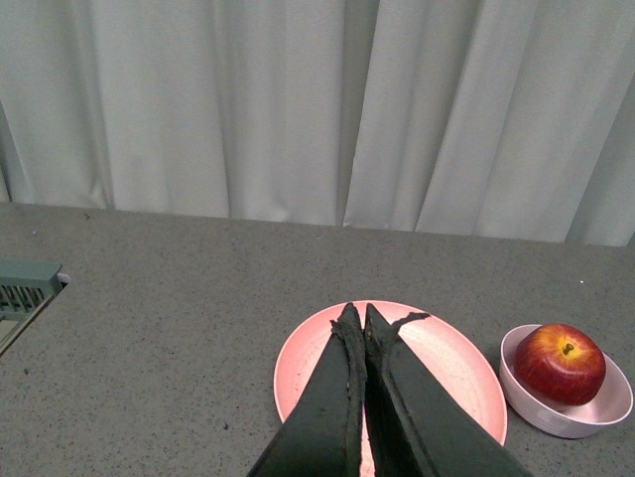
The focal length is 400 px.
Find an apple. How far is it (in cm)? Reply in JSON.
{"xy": [559, 362], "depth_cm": 37.2}
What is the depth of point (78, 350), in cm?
44.7
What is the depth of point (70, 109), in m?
0.619
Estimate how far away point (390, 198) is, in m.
0.668
